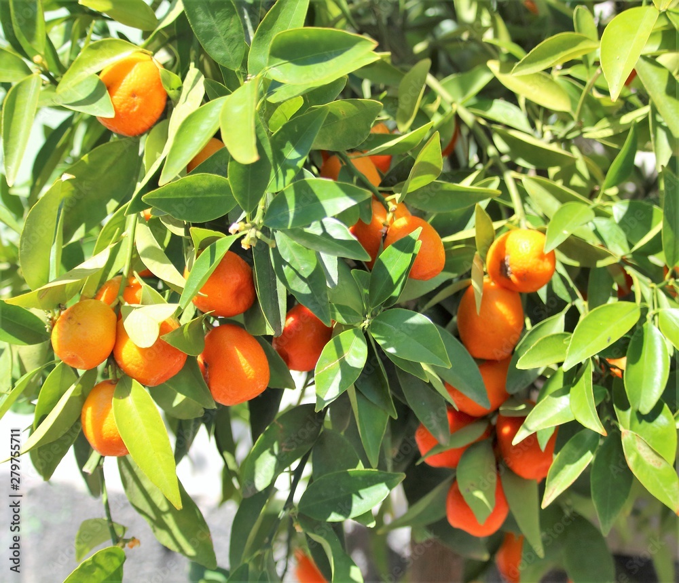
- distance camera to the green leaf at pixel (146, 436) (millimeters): 443
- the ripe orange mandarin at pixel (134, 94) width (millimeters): 29
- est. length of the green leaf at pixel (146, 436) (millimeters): 65
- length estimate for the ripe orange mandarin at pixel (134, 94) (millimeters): 42
